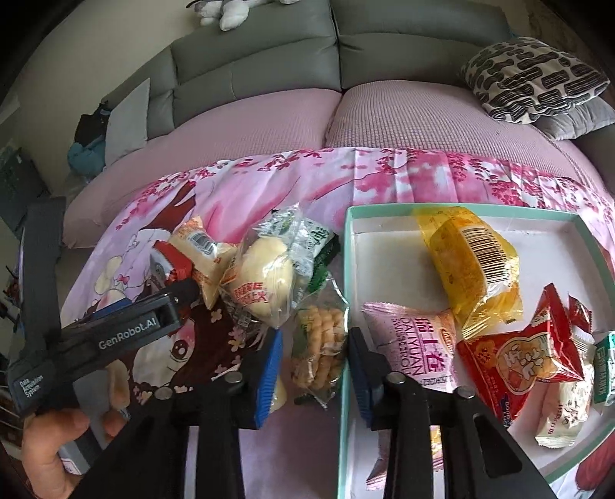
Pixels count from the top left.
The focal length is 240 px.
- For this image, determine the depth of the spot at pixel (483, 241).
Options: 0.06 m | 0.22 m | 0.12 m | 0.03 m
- 0.12 m
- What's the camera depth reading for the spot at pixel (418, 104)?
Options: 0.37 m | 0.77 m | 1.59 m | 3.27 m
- 0.37 m
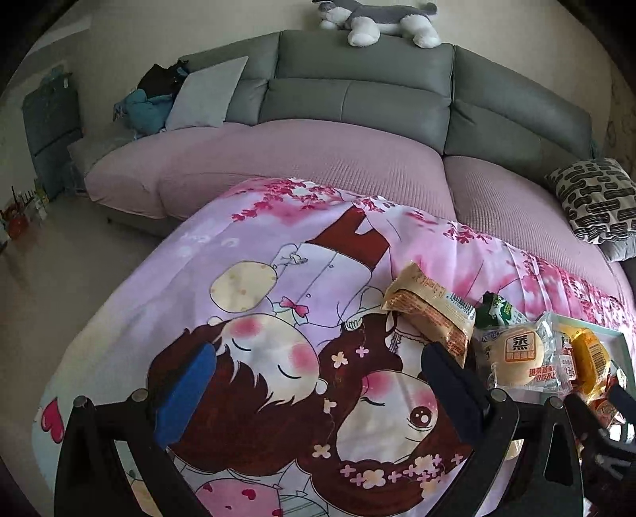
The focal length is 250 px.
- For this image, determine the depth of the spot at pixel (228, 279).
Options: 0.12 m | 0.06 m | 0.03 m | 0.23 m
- 0.23 m
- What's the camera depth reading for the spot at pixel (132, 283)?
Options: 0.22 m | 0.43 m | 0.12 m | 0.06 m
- 0.22 m
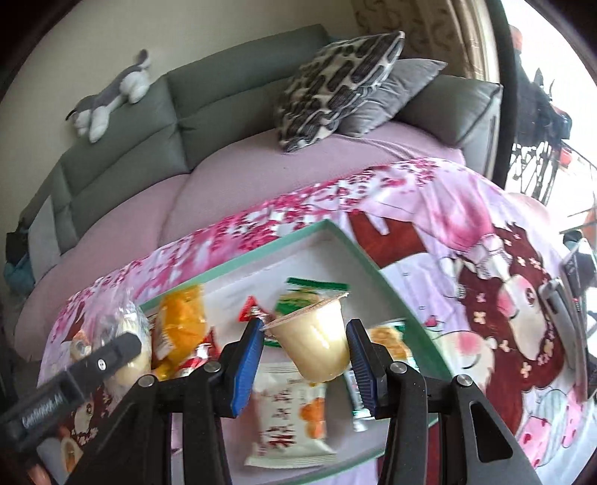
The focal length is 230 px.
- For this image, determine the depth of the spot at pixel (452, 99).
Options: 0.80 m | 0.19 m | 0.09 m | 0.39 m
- 0.39 m
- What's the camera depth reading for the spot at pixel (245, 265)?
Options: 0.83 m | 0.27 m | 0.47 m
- 0.27 m
